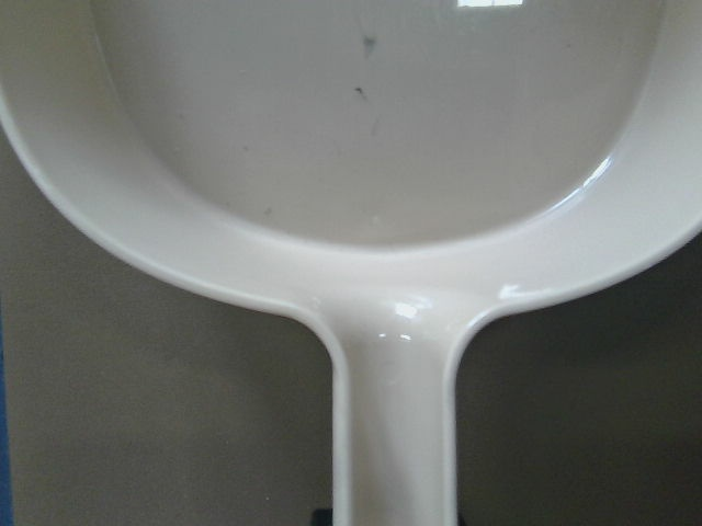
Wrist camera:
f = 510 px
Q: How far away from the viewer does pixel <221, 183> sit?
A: Looks like 17.4 cm.
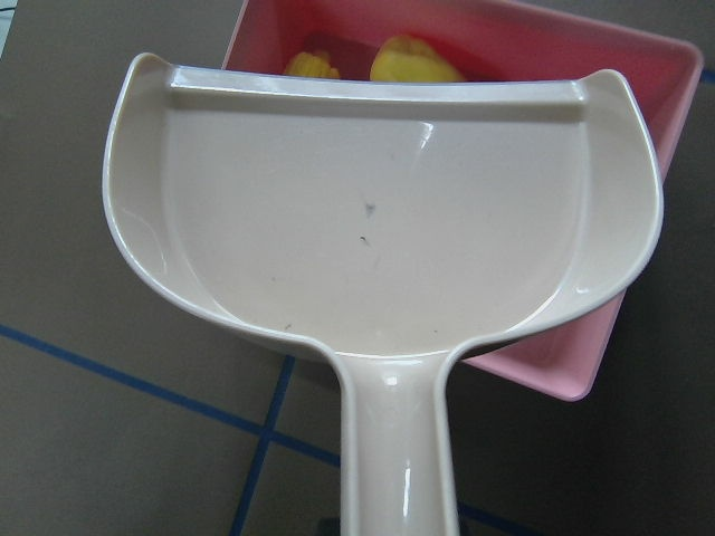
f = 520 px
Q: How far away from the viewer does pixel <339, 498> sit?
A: Looks like 46.4 cm.
